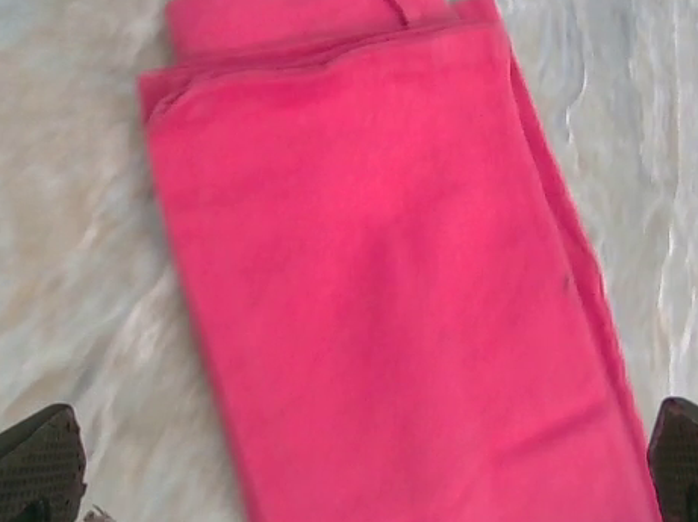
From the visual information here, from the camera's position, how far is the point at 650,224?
0.41 meters

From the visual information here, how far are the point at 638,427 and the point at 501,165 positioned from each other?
181 millimetres

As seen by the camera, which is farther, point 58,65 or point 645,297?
point 645,297

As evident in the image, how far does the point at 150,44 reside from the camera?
0.948ft

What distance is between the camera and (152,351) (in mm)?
272

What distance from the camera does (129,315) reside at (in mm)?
270

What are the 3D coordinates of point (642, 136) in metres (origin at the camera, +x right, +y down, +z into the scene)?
(0.212, -0.090, 0.419)

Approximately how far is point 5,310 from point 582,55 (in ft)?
1.26

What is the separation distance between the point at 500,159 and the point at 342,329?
142mm

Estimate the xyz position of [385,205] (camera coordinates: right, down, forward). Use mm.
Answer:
(20, -30, 318)

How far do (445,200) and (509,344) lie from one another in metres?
0.09

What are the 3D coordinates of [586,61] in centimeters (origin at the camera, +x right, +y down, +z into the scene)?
(16.8, -14.1, 40.7)

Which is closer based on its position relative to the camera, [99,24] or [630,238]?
[99,24]

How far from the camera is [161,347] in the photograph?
274 millimetres

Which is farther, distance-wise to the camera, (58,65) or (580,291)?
(580,291)

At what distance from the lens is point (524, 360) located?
1.135 ft

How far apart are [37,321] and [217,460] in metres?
0.10

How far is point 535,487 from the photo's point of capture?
12.92 inches

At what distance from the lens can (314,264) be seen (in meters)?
0.30

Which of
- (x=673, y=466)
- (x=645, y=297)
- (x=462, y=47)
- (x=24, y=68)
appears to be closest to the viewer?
(x=673, y=466)

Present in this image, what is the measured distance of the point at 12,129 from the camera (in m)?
0.26

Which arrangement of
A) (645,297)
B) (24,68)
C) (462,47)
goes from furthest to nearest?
(645,297) → (462,47) → (24,68)

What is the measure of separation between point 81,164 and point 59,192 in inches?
0.64
